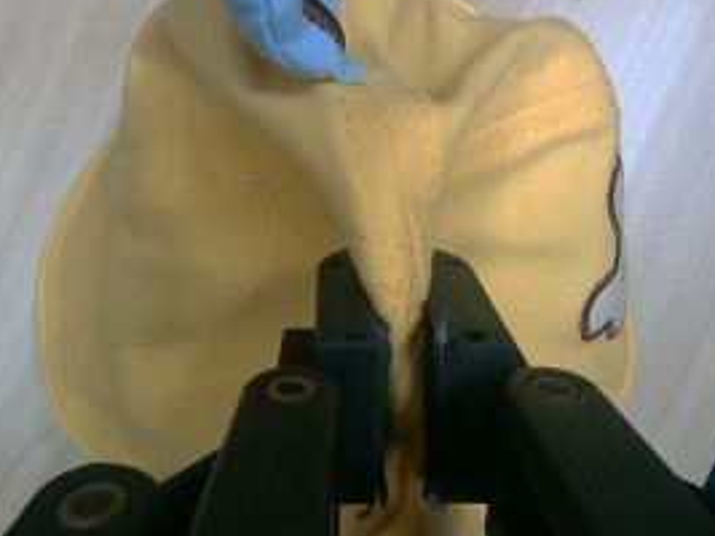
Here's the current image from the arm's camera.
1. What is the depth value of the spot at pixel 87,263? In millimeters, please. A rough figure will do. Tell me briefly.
Maybe 213mm.
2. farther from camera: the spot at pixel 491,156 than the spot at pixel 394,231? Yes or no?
Yes
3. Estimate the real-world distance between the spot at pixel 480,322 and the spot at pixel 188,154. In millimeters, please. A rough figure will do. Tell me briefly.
Best guess: 89mm.
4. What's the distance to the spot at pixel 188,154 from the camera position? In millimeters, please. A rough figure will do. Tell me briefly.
Roughly 140mm from the viewpoint.
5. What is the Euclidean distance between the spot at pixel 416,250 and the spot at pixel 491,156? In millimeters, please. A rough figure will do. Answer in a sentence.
It's about 56mm.
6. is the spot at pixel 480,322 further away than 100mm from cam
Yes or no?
No
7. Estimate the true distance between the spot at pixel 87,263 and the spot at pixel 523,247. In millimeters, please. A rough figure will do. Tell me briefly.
Just about 158mm.
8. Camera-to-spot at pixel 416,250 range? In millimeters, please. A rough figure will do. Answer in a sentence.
The camera is 91mm from the spot at pixel 416,250.
